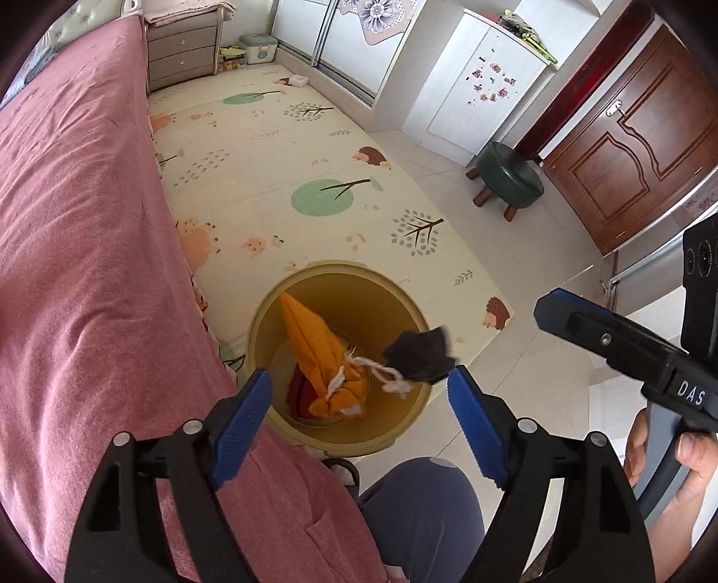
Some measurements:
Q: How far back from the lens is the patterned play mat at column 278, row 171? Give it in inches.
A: 32.5 in.
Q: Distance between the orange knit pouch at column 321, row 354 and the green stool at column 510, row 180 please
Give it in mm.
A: 1082 mm.
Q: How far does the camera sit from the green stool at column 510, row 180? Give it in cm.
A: 93.3 cm.
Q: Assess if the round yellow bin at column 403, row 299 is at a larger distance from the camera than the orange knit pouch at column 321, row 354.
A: Yep.
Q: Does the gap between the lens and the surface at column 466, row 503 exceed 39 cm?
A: Nope.
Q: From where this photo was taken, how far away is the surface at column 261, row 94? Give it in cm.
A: 100.1 cm.
